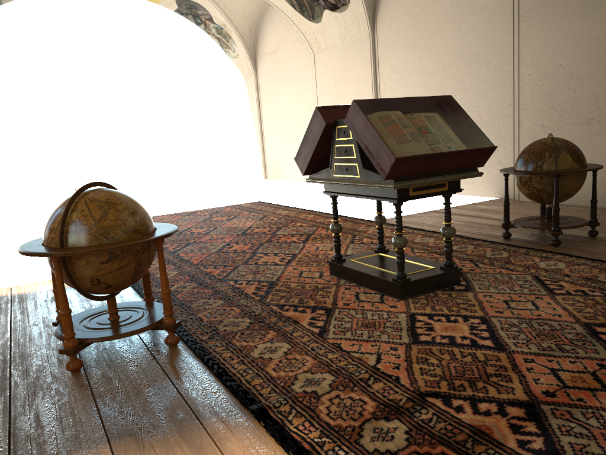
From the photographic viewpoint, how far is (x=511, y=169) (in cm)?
737

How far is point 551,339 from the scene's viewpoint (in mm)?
3963

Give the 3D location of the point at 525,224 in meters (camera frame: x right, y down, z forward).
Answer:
(3.06, -0.19, 7.23)

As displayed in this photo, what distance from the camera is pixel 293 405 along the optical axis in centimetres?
330

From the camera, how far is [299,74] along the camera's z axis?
18.1 metres

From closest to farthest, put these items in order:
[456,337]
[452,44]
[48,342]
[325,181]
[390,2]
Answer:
[456,337] < [48,342] < [325,181] < [452,44] < [390,2]

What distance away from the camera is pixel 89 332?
4314mm

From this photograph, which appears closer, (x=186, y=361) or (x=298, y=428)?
(x=298, y=428)

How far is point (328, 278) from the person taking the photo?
20.1ft

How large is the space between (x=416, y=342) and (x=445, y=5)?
33.2ft

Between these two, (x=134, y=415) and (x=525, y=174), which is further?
(x=525, y=174)

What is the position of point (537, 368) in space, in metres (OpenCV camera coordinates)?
(1.58, 0.88, 3.52)

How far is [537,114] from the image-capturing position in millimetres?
10165

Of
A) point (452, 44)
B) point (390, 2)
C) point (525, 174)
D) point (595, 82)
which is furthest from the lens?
point (390, 2)

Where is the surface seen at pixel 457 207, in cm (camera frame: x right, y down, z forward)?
(313, -61, 1060)

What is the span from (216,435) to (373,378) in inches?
44.1

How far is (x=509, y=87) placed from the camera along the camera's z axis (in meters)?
10.7

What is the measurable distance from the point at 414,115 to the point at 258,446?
3.42 metres

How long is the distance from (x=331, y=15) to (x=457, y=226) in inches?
358

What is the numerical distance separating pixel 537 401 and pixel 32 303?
218 inches

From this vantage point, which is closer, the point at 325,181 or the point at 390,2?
the point at 325,181

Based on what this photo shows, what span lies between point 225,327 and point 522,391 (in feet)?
8.50

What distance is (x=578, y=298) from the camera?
4787mm
